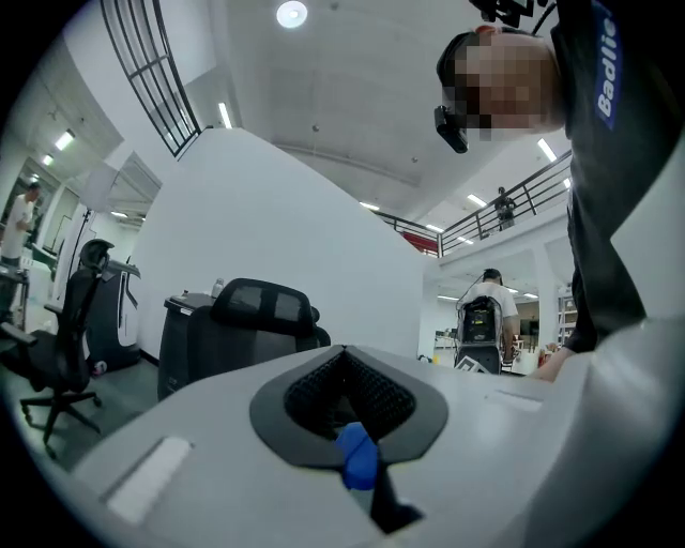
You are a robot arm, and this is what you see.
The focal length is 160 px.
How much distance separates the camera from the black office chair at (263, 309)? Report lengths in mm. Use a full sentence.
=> The range from the camera to the black office chair at (263, 309) is 524 mm.
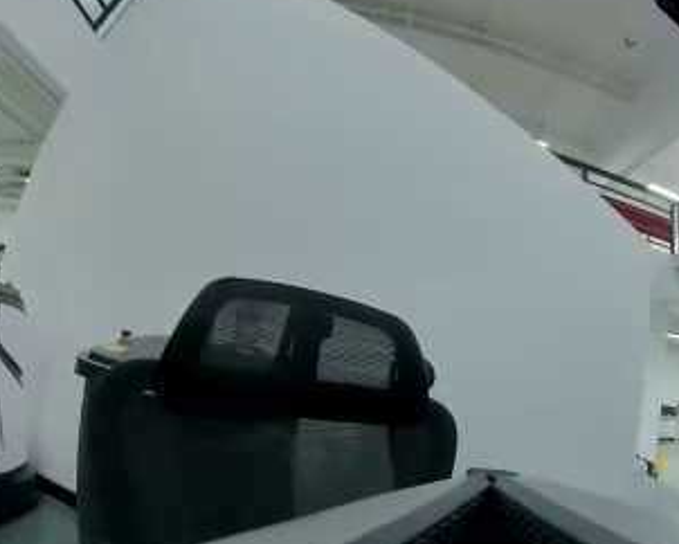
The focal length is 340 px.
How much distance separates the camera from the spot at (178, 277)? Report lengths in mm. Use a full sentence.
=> The range from the camera to the spot at (178, 277) is 1746 mm.
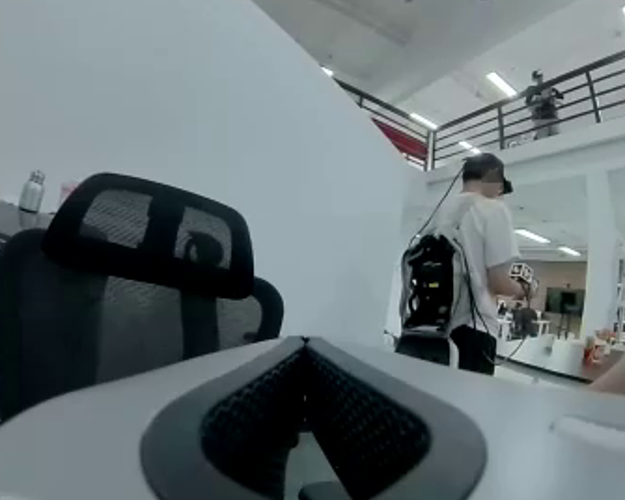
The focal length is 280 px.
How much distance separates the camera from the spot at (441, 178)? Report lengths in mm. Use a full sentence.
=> The range from the camera to the spot at (441, 178) is 4165 mm.
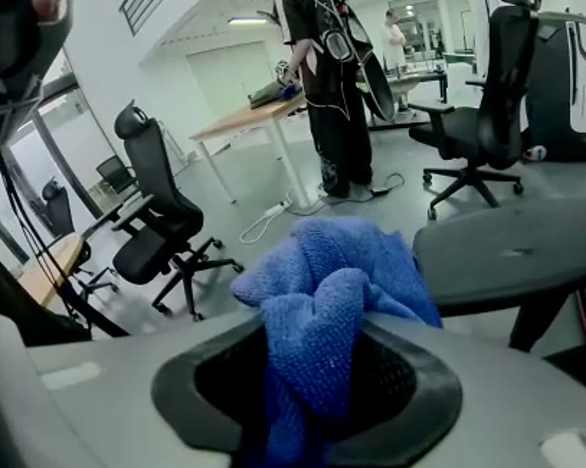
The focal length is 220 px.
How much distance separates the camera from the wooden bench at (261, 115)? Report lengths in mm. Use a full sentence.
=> The range from the camera to the wooden bench at (261, 115) is 1226 mm.
